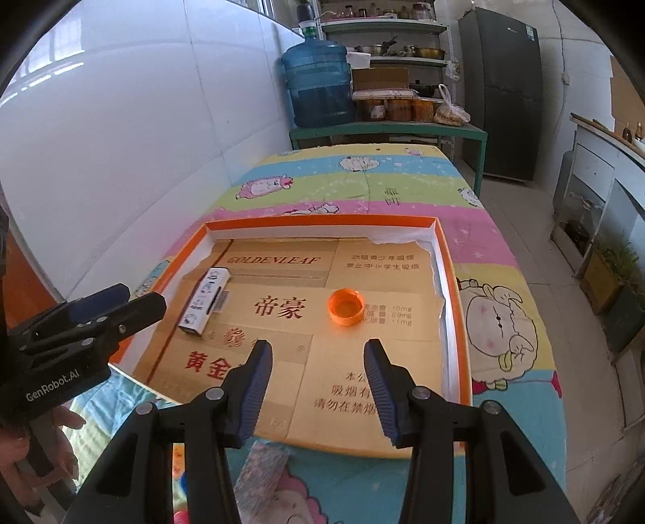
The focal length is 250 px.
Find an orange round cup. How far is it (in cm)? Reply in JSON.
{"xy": [346, 304], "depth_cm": 20.8}
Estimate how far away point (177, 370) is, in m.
0.19
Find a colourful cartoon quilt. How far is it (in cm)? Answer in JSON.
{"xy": [381, 179], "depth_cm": 40.7}
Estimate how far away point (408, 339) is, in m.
0.18
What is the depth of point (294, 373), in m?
0.18
